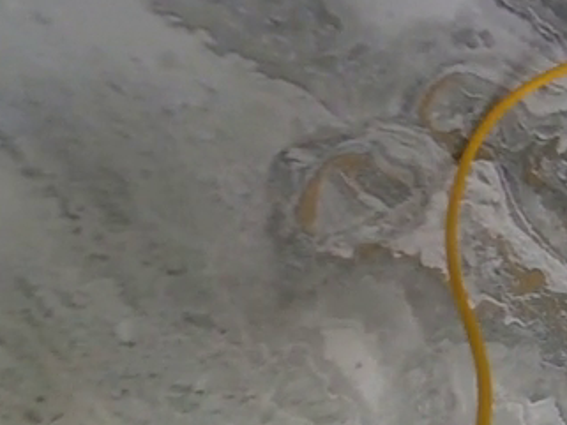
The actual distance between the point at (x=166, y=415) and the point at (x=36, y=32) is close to 6.2 centimetres.
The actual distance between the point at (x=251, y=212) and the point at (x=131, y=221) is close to 1.9 centimetres.
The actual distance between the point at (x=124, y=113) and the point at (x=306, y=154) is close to 2.9 centimetres.
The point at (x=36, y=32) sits 10.2 centimetres from the camera.
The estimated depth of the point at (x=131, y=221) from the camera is 10.7 centimetres.
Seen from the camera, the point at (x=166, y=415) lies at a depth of 11.1 centimetres.
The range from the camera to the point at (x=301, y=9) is 11.2 centimetres.
